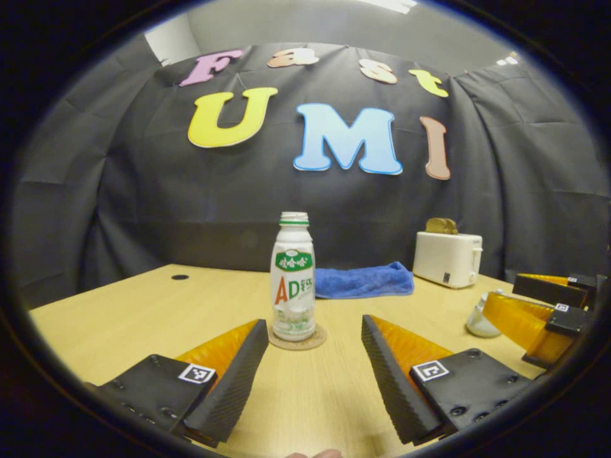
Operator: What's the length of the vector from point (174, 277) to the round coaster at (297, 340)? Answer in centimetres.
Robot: 45.3 centimetres
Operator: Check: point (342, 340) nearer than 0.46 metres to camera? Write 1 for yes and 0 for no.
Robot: 1
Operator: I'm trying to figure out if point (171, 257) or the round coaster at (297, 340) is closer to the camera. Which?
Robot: The round coaster at (297, 340)
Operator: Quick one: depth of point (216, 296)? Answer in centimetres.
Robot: 42.1 centimetres
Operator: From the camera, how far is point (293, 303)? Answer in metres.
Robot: 0.249 metres
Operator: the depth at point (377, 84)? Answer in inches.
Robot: 26.3 inches
